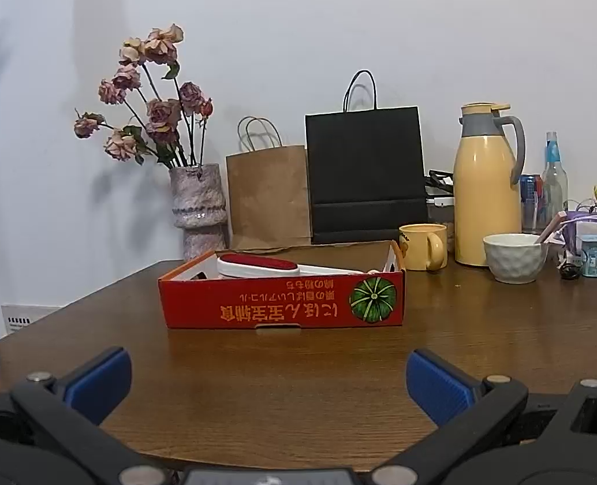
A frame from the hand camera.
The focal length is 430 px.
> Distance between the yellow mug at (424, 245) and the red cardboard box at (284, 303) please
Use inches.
14.0
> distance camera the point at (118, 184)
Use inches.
45.4
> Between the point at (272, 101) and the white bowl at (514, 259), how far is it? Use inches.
27.2
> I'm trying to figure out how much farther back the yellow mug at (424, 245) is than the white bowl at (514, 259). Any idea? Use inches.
6.1
